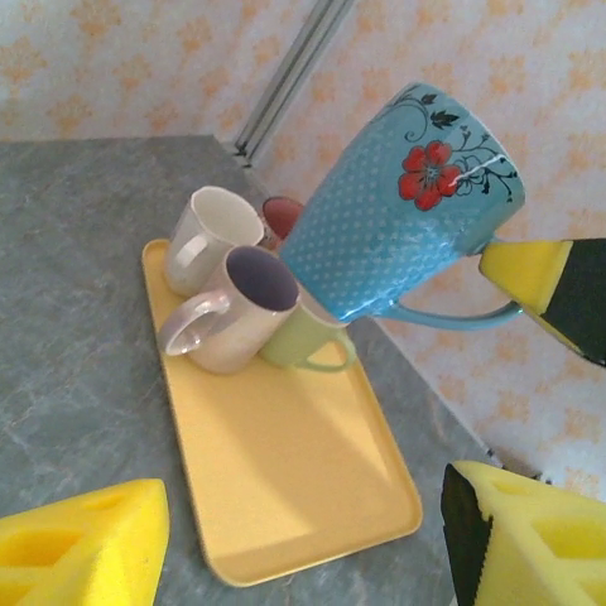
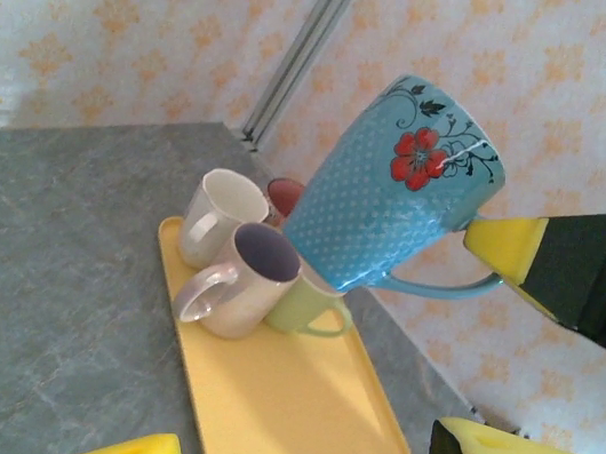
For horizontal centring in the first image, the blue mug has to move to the left.
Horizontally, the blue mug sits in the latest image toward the right.
